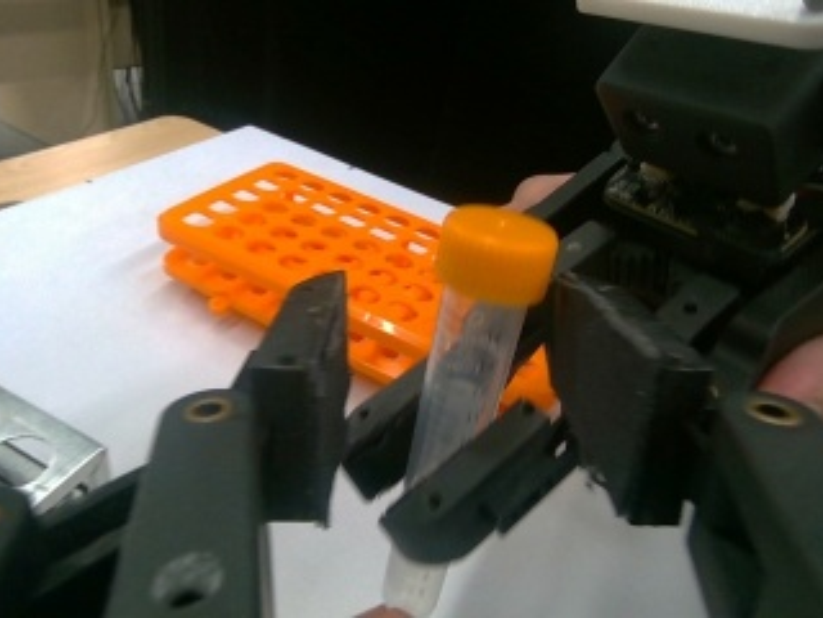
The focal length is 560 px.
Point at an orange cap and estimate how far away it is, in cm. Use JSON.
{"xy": [500, 245], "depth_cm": 9.7}
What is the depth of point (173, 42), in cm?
127.4
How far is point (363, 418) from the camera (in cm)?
13.2
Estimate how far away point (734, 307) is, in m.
0.13
